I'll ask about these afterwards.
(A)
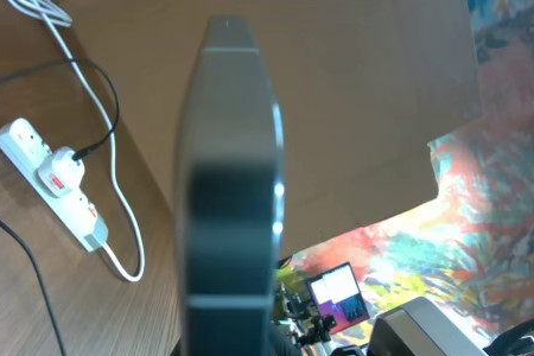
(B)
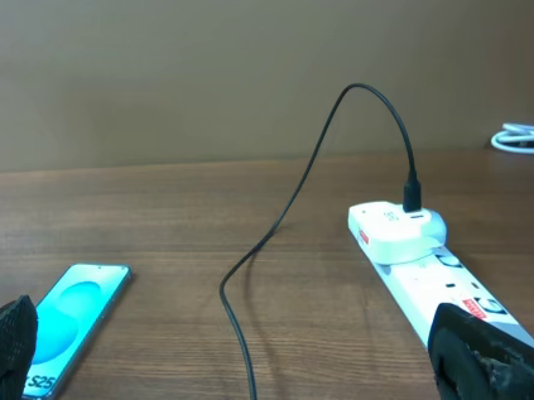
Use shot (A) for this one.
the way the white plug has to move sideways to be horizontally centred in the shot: right.
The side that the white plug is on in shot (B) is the right.
